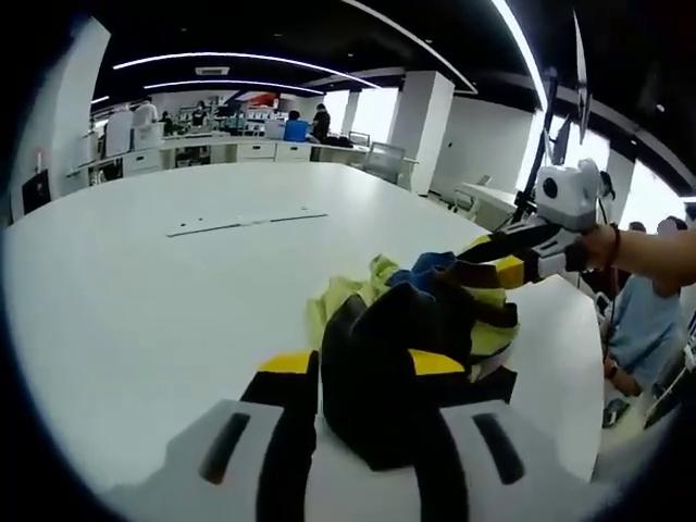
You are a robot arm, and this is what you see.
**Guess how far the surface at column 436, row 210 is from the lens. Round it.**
66 centimeters

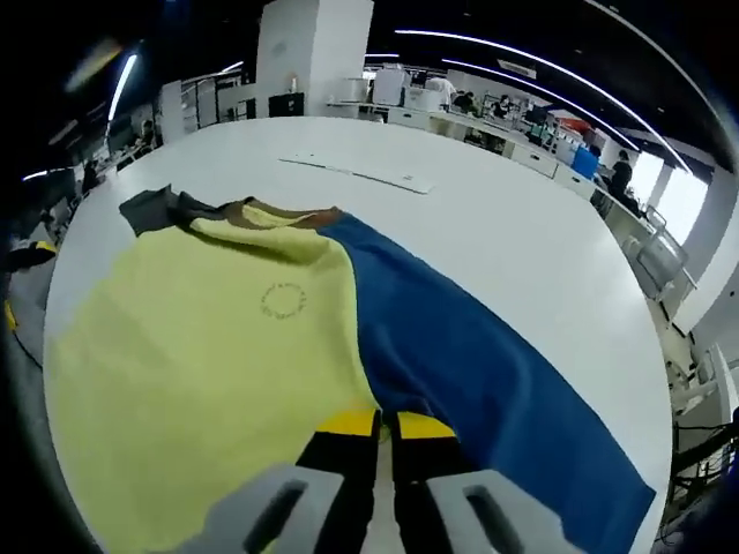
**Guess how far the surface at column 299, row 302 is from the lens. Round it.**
16 centimeters

